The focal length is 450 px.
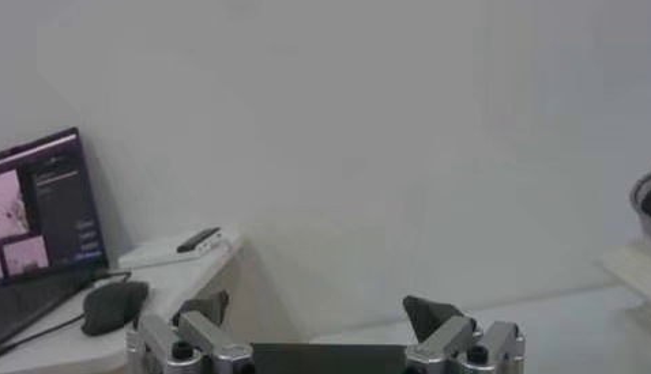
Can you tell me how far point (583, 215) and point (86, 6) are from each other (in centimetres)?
83.5

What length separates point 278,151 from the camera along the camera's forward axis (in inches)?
27.96

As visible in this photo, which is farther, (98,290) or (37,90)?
(37,90)

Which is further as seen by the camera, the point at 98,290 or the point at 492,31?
the point at 492,31

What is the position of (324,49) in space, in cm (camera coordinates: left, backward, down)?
(0.2, -66.6, -20.3)

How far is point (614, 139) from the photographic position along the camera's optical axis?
630mm

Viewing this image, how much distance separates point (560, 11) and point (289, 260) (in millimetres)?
531

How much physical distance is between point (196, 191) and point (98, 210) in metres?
0.202

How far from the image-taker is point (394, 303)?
0.732 metres

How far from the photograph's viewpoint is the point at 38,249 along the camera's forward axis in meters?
0.783

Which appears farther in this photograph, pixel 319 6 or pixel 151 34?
pixel 151 34

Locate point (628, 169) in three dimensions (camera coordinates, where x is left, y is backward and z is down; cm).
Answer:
(-41.5, -63.5, -2.4)

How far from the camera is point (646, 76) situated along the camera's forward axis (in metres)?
0.607

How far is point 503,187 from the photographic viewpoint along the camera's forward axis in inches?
26.22

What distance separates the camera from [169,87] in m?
0.719

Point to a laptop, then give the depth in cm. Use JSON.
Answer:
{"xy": [19, 212], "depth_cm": 78.9}

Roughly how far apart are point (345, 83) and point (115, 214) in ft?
1.541

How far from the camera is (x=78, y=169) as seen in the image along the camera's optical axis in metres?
0.759
